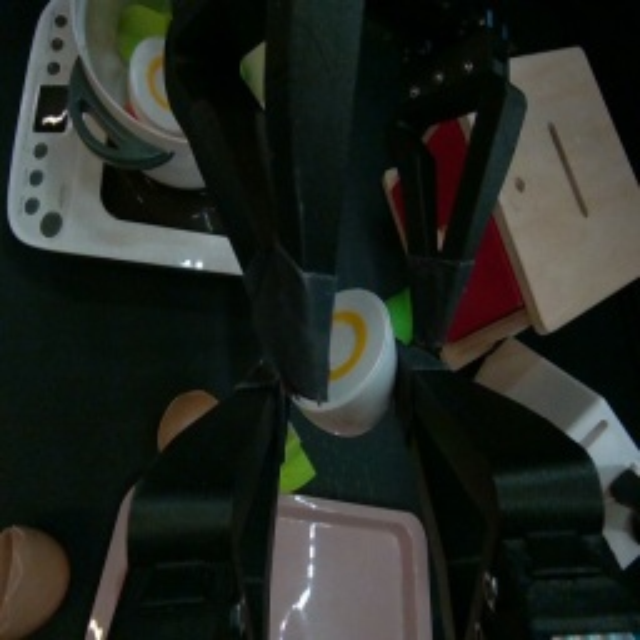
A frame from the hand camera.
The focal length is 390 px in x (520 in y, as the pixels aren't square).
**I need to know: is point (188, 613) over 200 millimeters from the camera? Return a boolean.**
False

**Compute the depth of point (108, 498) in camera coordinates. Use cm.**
It's about 23.6 centimeters away.

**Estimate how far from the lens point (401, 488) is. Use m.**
The depth is 0.300 meters.

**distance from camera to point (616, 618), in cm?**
About 6.3 centimeters.

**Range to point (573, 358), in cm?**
38.8 centimeters.

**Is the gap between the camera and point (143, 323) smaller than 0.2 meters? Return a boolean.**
False

